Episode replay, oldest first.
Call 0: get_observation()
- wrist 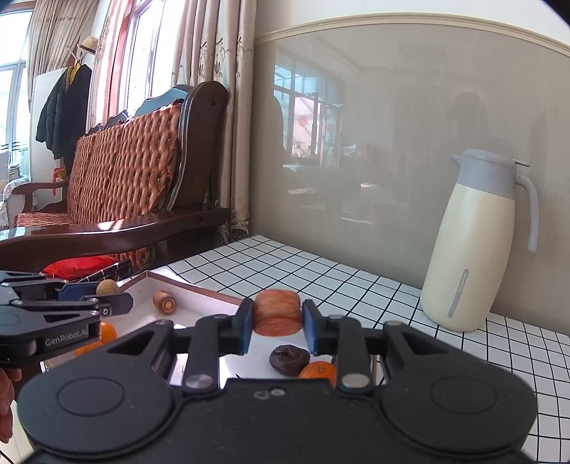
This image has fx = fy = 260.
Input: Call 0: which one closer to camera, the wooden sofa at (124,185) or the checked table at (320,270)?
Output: the checked table
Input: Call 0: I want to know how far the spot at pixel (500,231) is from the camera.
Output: 273 millimetres
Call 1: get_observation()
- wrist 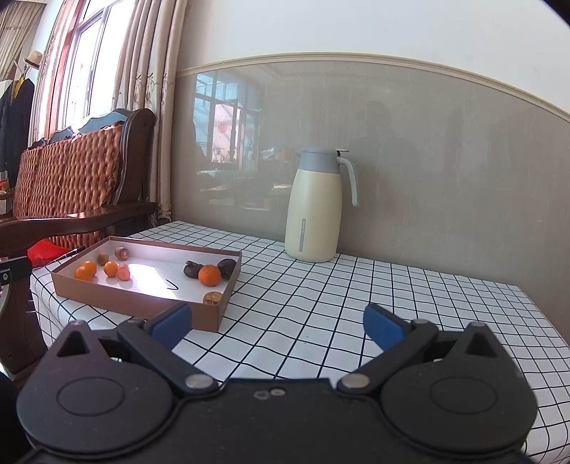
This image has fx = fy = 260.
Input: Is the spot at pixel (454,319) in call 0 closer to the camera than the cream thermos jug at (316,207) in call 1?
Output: yes
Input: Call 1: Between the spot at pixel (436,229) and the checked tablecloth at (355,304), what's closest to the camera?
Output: the checked tablecloth at (355,304)
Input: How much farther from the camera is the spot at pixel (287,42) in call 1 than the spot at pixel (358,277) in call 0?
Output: 145 millimetres
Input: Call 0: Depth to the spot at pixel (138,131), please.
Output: 721 millimetres
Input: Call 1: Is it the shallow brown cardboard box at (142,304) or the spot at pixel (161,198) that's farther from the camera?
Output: the spot at pixel (161,198)
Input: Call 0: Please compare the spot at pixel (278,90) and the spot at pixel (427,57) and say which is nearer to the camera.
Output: the spot at pixel (427,57)
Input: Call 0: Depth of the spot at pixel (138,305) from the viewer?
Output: 345 millimetres
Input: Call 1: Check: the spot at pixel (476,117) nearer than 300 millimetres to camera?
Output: no
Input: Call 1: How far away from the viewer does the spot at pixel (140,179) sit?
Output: 819 millimetres
